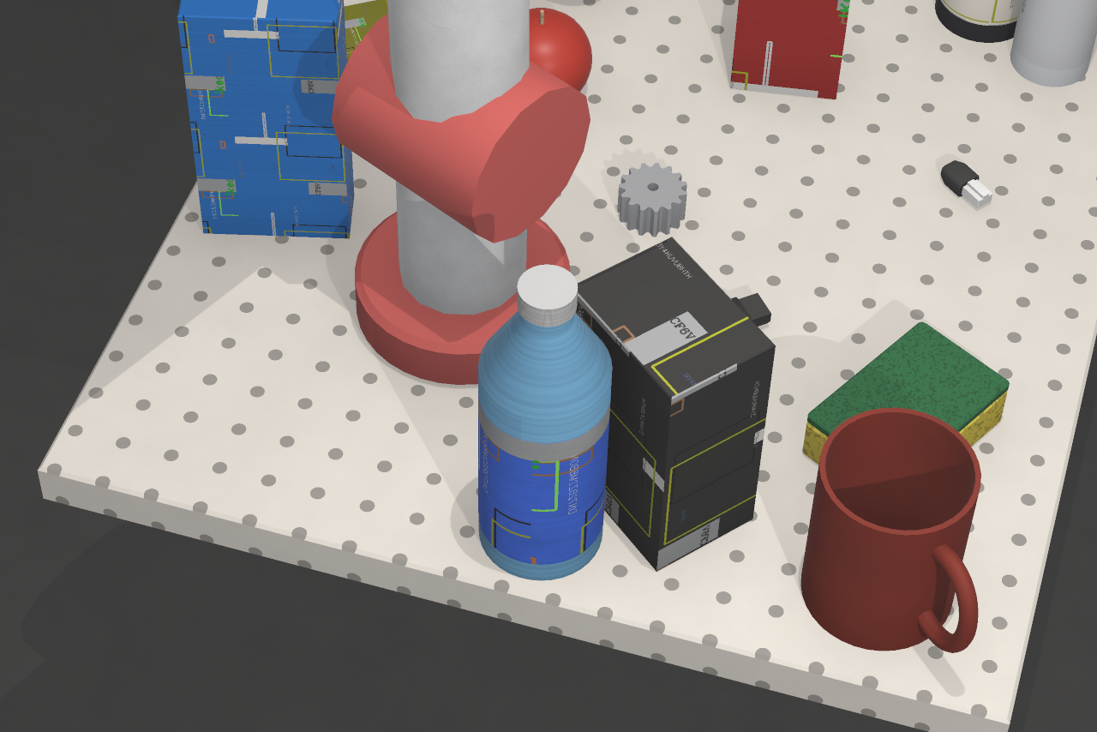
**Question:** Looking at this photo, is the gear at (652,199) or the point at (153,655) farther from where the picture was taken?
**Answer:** point at (153,655)

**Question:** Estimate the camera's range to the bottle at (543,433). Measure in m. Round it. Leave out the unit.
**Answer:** 1.3

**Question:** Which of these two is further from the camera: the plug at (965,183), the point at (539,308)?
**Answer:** plug at (965,183)

